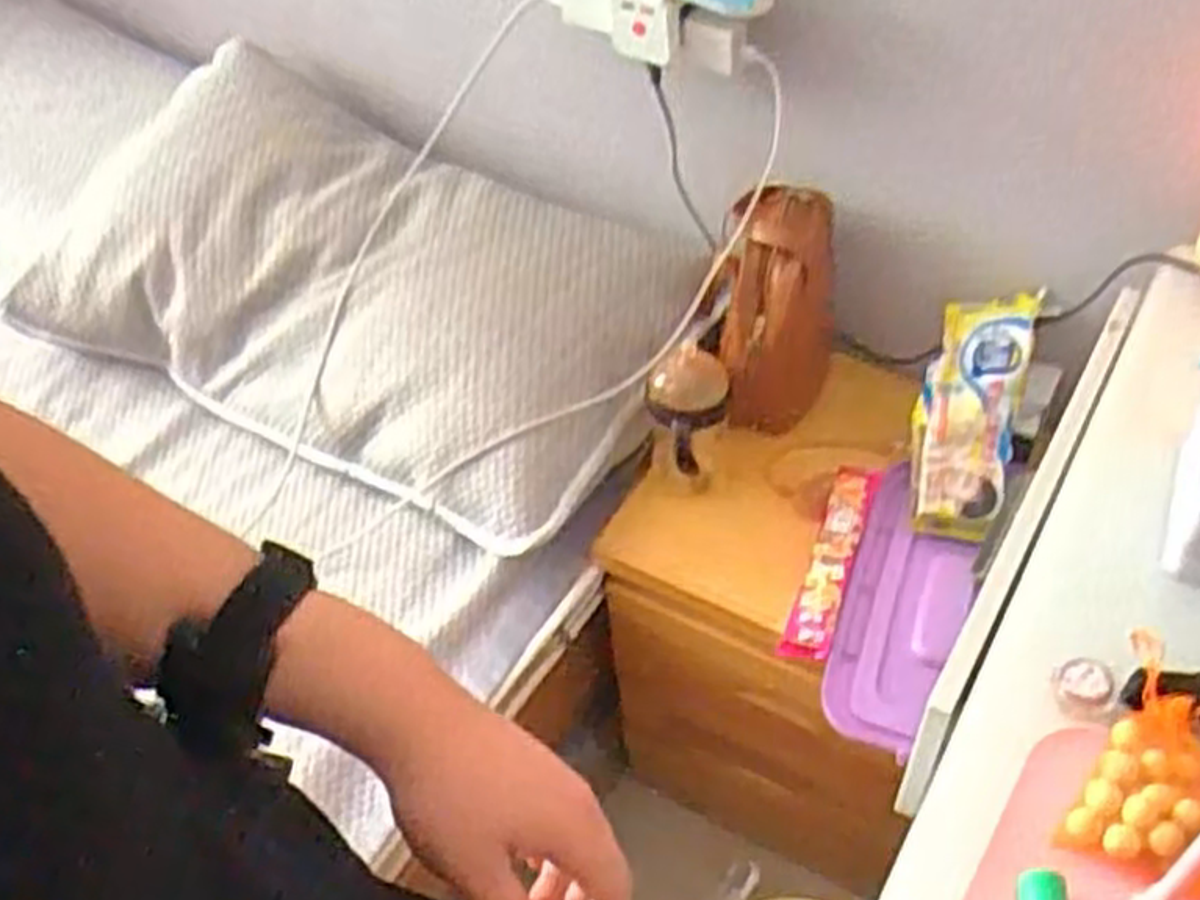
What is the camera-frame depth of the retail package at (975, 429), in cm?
106.6
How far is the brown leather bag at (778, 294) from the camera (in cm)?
111.0
